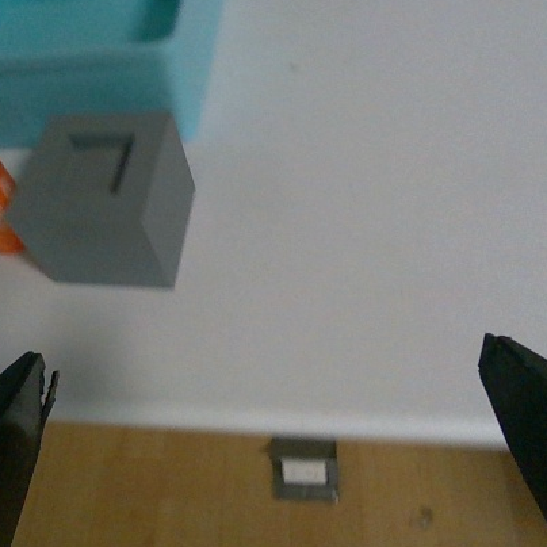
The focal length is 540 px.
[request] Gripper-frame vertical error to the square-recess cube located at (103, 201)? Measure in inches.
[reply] Down by 3 inches
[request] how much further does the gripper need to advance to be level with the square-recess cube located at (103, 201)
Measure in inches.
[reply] About 8 inches
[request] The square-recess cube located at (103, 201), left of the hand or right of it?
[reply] Left
